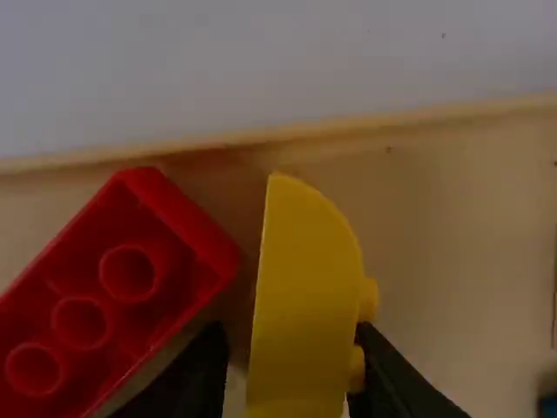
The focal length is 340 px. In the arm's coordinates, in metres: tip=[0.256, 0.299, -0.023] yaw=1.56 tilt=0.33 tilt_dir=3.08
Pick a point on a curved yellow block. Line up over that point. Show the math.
Curved yellow block: at (304, 306)
Spot straight below the gripper: (287, 335)
Gap right in the image ≈ 0.003 m
Gap up in the image ≈ 0.018 m
Image right, in the arm's axes = (cos(yaw), sin(yaw)) = (cos(1.56), sin(1.56)) = (0.011, 1.000)
Image up, in the arm's axes = (-sin(yaw), cos(yaw)) = (-1.000, 0.011)
Move = gap right × image right + gap up × image up = 0.003 × (0.011, 1.000) + 0.018 × (-1.000, 0.011) = (-0.018, 0.003) m
Goal = tip + move = (0.256, 0.299) + (-0.018, 0.003) = (0.238, 0.302) m
Distance to move = √((-0.018)² + 0.003²) = 0.018 m
Already lined up (within 0.02 m)? 0.018 < 0.02, so yes
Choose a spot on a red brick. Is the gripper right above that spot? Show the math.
Red brick: at (123, 287)
Spot straight below the gripper: (287, 335)
Gap right in the image ≈ -0.036 m
Gap up in the image ≈ 0.020 m
Image right, in the arm's axes = (cos(yaw), sin(yaw)) = (cos(1.56), sin(1.56)) = (0.011, 1.000)
Image up, in the arm's axes = (-sin(yaw), cos(yaw)) = (-1.000, 0.011)
Move = gap right × image right + gap up × image up = -0.036 × (0.011, 1.000) + 0.020 × (-1.000, 0.011) = (-0.020, -0.036) m
Goal = tip + move = (0.256, 0.299) + (-0.020, -0.036) = (0.236, 0.263) m
Distance to move = √((-0.020)² + (-0.036)²) = 0.041 m
Lined up (within 0.02 m)? 0.041 ≥ 0.02, so no
